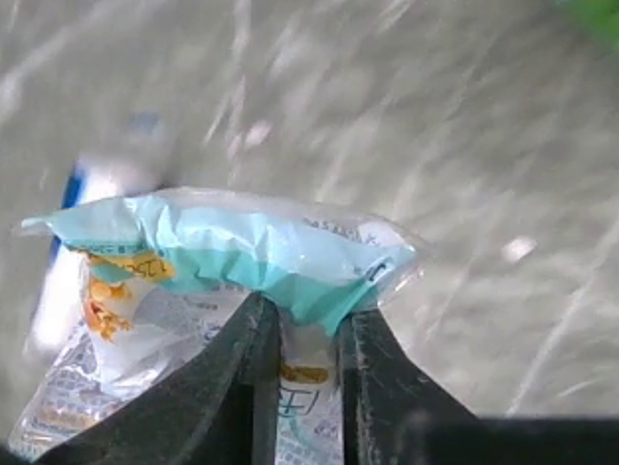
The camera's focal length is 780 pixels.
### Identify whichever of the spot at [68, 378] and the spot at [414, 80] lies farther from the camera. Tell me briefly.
Looks like the spot at [414, 80].

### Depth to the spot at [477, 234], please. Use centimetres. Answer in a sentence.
It's 29.1 cm away.

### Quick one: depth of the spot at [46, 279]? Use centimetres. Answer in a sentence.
It's about 35.6 cm away.

